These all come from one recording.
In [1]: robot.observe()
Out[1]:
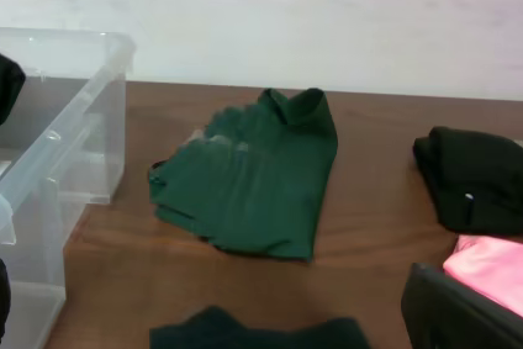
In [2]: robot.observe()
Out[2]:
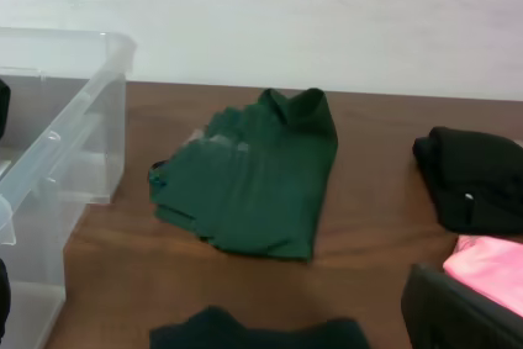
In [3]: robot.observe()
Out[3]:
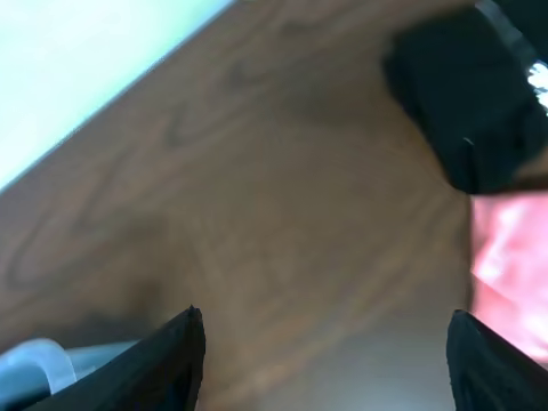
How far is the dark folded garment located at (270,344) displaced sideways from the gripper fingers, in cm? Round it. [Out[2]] I'd say 4 centimetres to the right.
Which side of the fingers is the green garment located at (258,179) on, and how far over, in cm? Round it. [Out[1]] 4 centimetres to the right, approximately.
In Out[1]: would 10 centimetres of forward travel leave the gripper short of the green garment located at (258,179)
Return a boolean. true
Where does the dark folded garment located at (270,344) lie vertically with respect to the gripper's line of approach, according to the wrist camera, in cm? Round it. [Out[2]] Target offset 15 centimetres down.
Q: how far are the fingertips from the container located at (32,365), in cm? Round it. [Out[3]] The gap is 25 centimetres.
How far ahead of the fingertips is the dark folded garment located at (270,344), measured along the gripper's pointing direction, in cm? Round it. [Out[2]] It's 11 centimetres.
